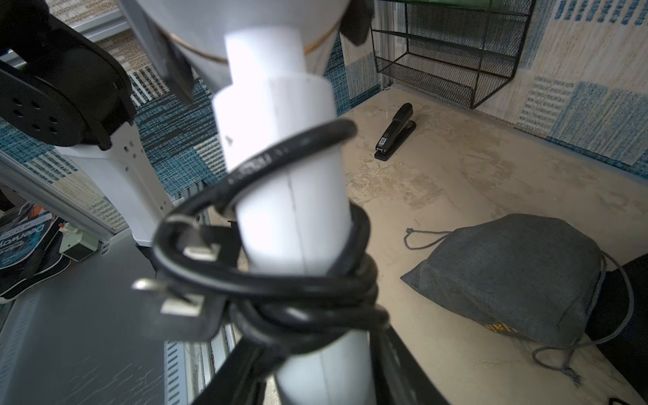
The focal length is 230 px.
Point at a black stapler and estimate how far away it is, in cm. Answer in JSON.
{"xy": [401, 127], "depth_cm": 59.2}
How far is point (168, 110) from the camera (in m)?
0.603
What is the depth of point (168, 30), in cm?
6.6
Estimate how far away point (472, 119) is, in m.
0.590
